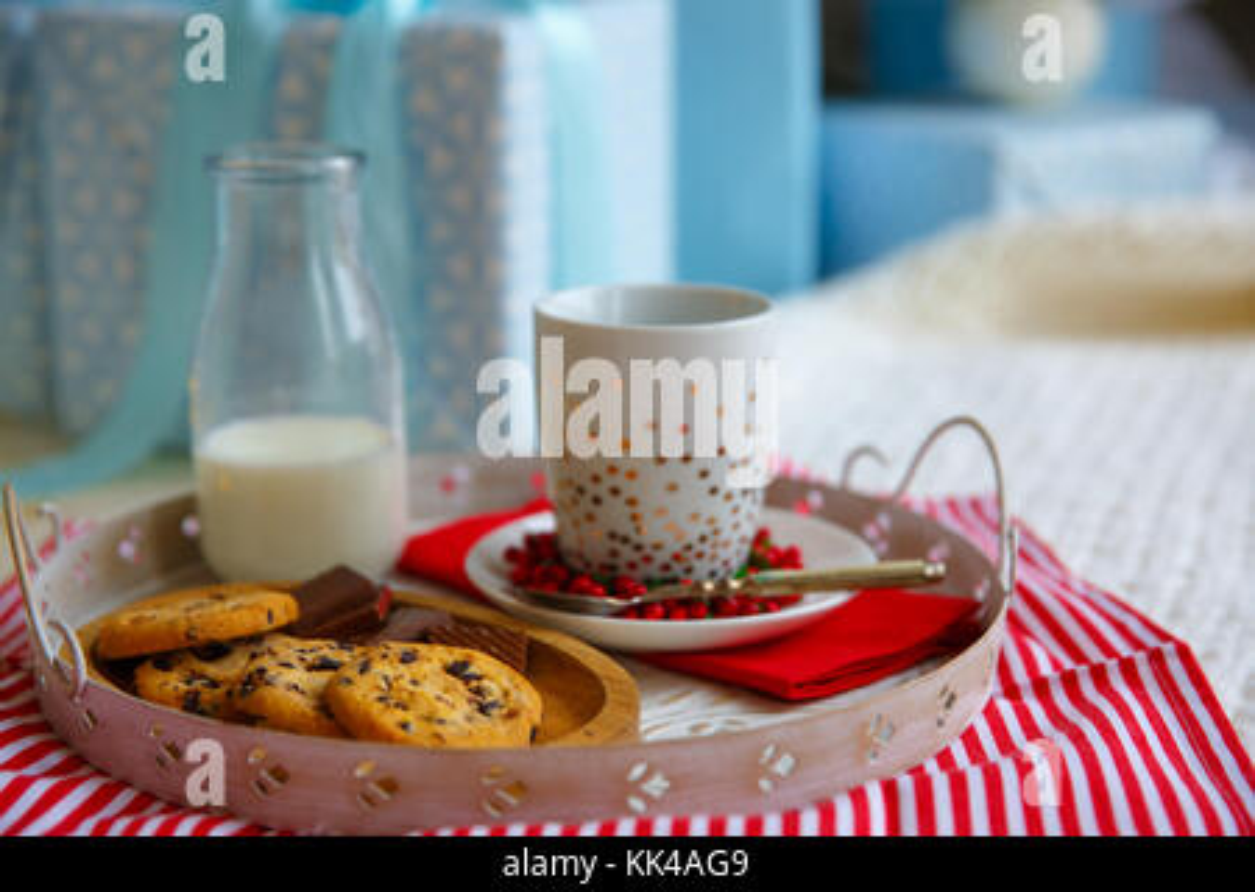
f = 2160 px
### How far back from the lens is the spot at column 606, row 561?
78.8 cm

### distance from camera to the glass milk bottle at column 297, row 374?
89.8 cm

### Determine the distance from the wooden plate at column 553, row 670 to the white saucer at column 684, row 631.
4.8 cm

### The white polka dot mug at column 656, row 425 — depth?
75.4 cm

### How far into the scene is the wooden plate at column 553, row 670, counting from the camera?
73.4 cm

